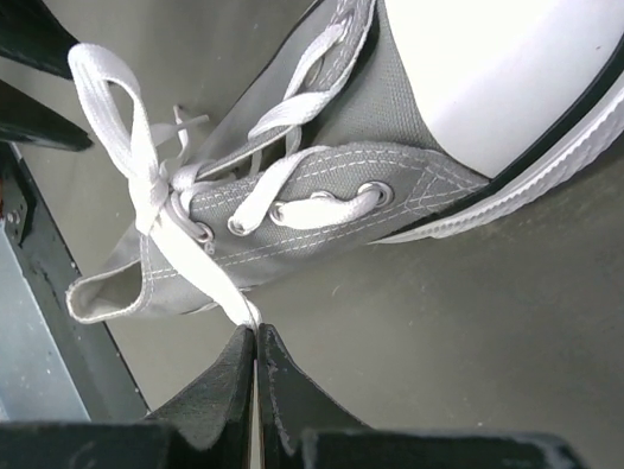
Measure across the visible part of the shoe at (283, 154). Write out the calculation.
Physical size ~ 14.2 cm
Edge pixels: (110, 154), (597, 154)
Size in the image = 597 - 110 = 487 px
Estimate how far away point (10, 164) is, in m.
0.457
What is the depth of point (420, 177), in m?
0.124
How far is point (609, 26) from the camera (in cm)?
9.1
